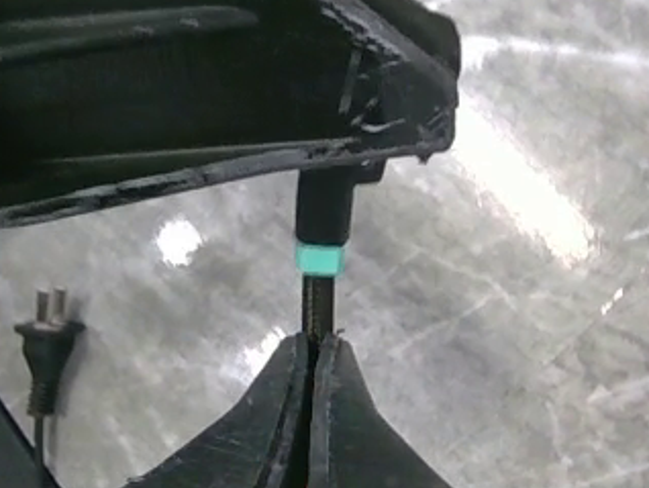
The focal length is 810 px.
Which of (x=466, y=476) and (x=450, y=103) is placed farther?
(x=466, y=476)

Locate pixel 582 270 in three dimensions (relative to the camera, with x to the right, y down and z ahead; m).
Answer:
(0.100, 0.010, 0.309)

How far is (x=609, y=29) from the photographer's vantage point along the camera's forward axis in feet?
1.056

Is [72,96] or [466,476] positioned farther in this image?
[466,476]

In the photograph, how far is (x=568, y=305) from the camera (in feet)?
1.013

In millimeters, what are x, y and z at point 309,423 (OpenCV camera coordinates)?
(-2, 24, 107)

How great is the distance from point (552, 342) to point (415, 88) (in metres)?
0.210

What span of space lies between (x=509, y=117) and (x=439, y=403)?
0.119m

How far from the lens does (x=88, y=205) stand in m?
0.122

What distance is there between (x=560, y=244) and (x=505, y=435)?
7.8cm

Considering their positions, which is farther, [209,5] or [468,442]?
[468,442]

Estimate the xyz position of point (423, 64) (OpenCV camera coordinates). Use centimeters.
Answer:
(1.5, -2.7, 12.0)

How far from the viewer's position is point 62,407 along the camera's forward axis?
14.26 inches

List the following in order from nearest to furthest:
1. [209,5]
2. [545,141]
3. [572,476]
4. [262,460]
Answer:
[262,460] < [209,5] < [572,476] < [545,141]

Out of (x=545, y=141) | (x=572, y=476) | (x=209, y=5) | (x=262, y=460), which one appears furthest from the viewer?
(x=545, y=141)

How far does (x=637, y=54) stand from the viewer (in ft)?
1.041

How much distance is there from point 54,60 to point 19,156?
17mm

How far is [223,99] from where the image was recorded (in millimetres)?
121

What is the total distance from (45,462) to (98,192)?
277 mm

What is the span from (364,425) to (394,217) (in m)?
0.238

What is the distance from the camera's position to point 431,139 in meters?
0.126

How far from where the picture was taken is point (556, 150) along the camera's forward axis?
32.0cm

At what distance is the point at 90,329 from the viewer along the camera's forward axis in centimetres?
36.4
